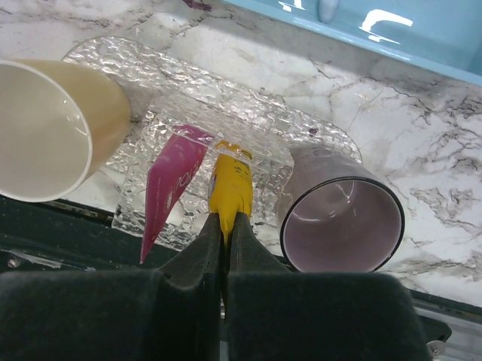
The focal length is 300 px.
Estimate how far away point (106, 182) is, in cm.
28.9
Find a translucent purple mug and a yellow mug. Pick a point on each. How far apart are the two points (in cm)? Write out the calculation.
Translucent purple mug: at (342, 218), depth ~ 28.3 cm
Yellow mug: at (65, 114), depth ~ 25.8 cm
Gap across the image ~ 26.9 cm
Depth gap = 28.3 - 25.8 = 2.5 cm
Total distance = sqrt(gap across the image**2 + depth gap**2) = sqrt(26.9**2 + 2.5**2) = 27.0 cm
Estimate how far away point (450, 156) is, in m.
0.283
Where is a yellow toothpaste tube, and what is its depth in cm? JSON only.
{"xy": [230, 195], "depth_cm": 14.1}
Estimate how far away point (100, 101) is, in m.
0.184
